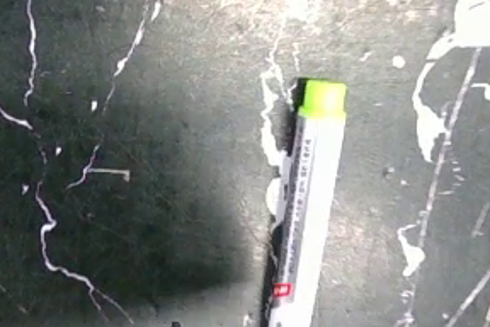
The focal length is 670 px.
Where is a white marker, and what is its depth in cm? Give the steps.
Pixel: (319, 128)
Edges: (272, 303), (312, 310)
Size in pixels = √((312 − 272)² + (310 − 303)²) = 41 px
Physical size ≈ 1.0 cm
Depth = focal length × physical size ÷ size in pixels = 670 × 1.0 ÷ 41 = 16.3 cm
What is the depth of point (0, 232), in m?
0.152
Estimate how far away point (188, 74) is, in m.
0.147
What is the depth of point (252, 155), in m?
0.157
